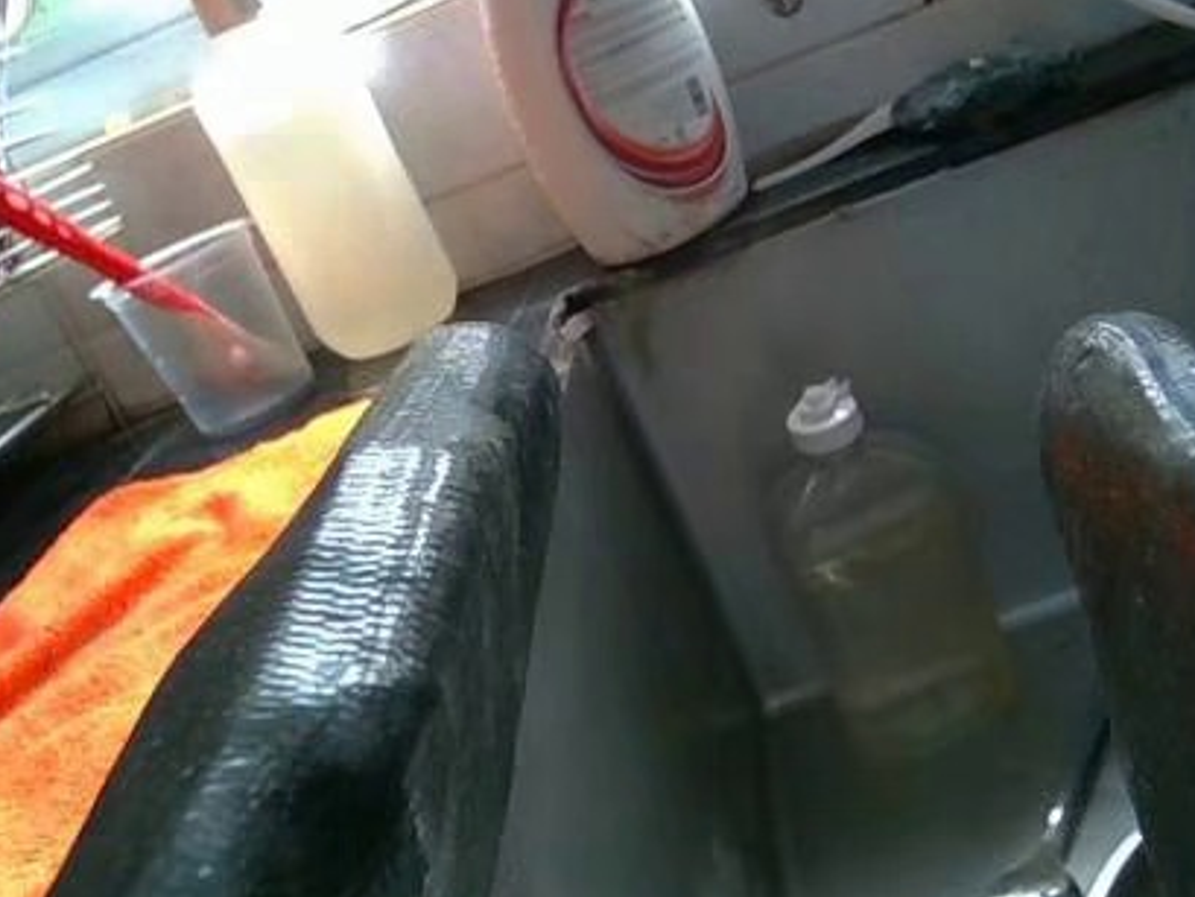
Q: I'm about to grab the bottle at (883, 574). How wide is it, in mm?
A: 74 mm
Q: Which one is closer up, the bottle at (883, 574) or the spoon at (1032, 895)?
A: the spoon
